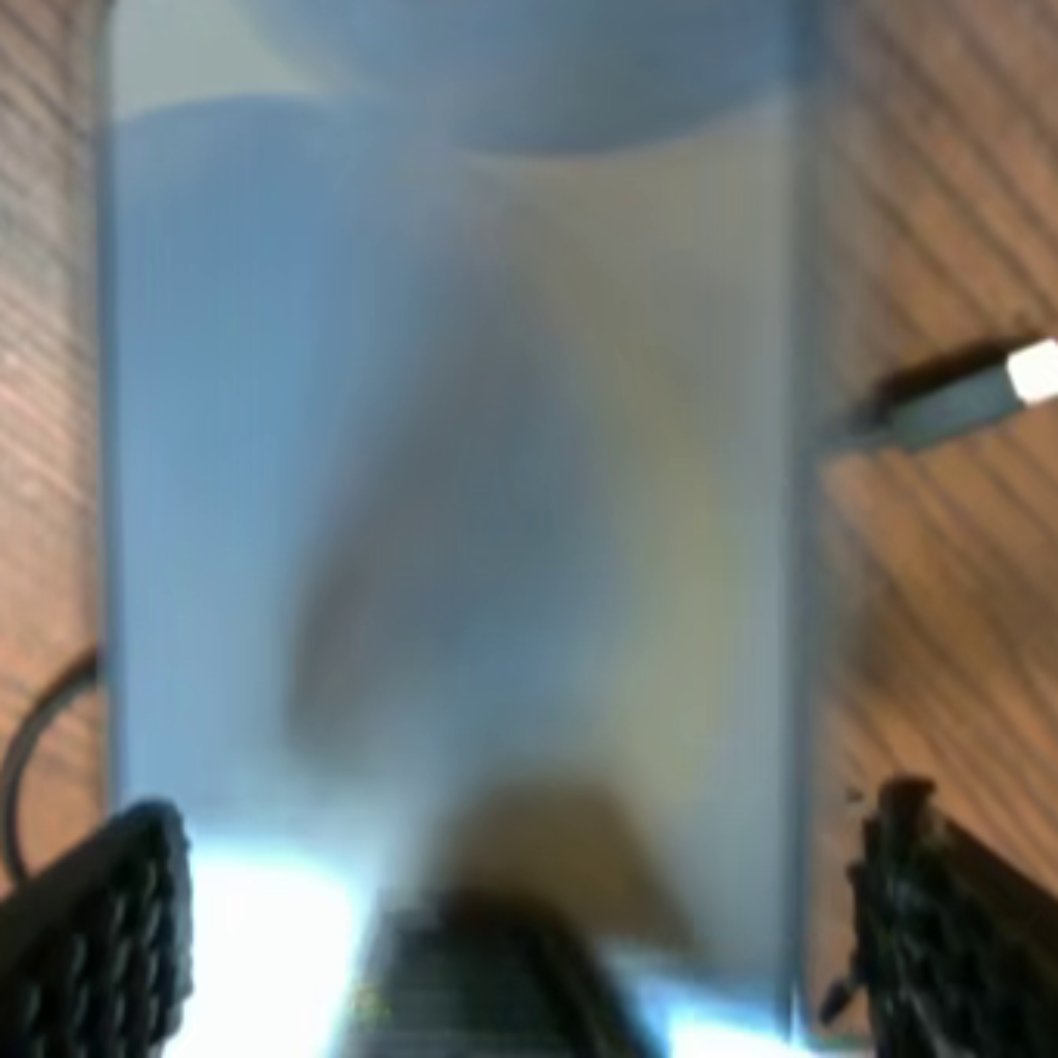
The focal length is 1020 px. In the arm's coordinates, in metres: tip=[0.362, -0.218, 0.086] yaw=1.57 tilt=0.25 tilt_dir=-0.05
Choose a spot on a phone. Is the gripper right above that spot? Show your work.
Phone: pixel (465, 387)
Going straight down, the gripper lands at: (502, 347)
Gap right in the picture ≈ -0.007 m
Gap up in the picture ≈ -0.008 m
Picture right, in the arm's axes = (cos(yaw), sin(yaw)) = (cos(1.57), sin(1.57)) = (0.001, 1.000)
Picture up, in the arm's axes = (-sin(yaw), cos(yaw)) = (-1.000, 0.001)
Move = gap right × picture right + gap up × picture up = -0.007 × (0.001, 1.000) + (-0.008) × (-1.000, 0.001) = (0.008, -0.007) m
Target = tip + move = (0.362, -0.218) + (0.008, -0.007) = (0.370, -0.225) m
Distance to move = √(0.008² + (-0.007)²) = 0.011 m
Lined up (within 0.02 m)? 0.011 < 0.02, so yes
